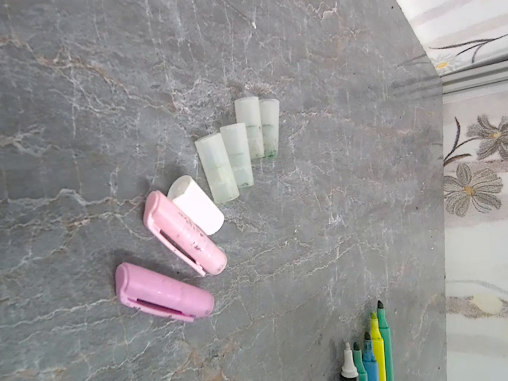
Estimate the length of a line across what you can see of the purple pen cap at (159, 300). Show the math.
Physical span ≈ 1.8 cm
Endpoints: (155, 314), (168, 277)
Apparent span = √((168 - 155)² + (314 - 277)²) = 39 px
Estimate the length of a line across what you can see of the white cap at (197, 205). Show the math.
Physical span ≈ 3.4 cm
Endpoints: (174, 182), (219, 227)
Apparent span = √((219 - 174)² + (227 - 182)²) = 64 px
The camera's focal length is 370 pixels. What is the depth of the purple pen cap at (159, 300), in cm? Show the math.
Depth = focal length · physical span / apparent span = 370 · 1.8 / 39 = 17.1 cm
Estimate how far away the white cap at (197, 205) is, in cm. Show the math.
Depth = focal length · physical span / apparent span = 370 · 3.4 / 64 = 19.7 cm
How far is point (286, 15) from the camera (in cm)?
28.8
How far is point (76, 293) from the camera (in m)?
0.153
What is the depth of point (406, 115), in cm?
52.2
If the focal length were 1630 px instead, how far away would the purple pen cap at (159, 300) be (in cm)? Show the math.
Depth = focal length · physical span / apparent span = 1630 · 1.8 / 39 = 75.2 cm
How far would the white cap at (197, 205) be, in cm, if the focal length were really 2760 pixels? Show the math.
Depth = focal length · physical span / apparent span = 2760 · 3.4 / 64 = 146.6 cm
